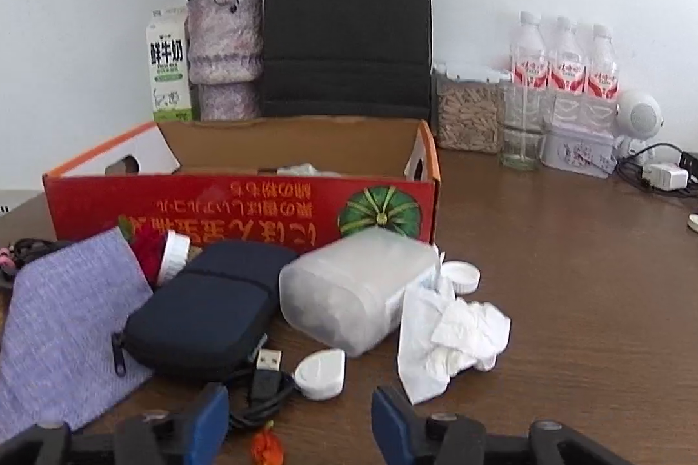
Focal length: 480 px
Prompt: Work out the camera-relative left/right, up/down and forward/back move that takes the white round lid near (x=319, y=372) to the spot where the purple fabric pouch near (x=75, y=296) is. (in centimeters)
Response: 13.9 cm to the left, then 3.7 cm up, then 1.6 cm forward

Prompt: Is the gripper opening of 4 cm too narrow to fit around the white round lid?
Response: No

